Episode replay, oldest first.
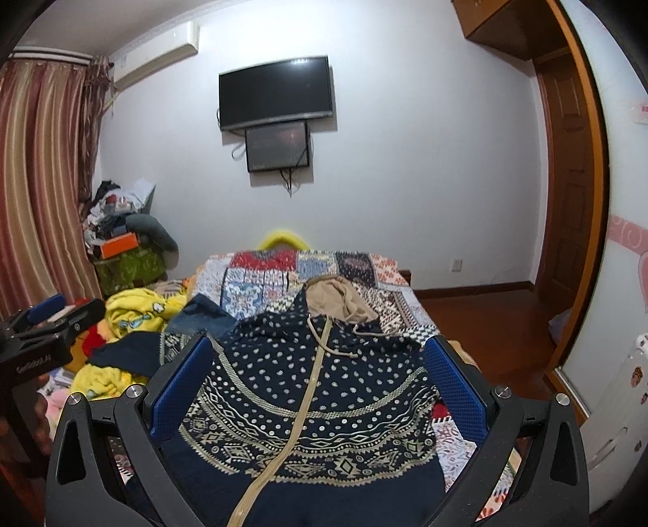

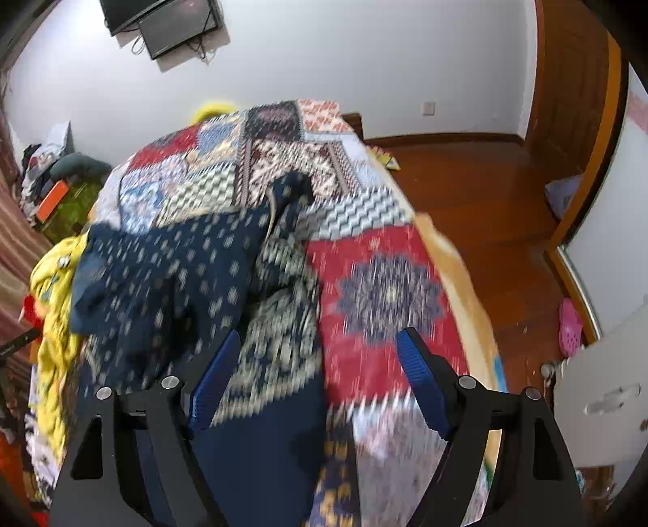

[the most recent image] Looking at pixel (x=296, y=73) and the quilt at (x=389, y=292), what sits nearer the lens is the quilt at (x=389, y=292).
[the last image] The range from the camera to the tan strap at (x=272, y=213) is 1 foot.
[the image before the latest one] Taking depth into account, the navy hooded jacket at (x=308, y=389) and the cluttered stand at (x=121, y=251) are 5 feet apart.
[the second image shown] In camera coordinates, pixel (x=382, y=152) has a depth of 4 feet.
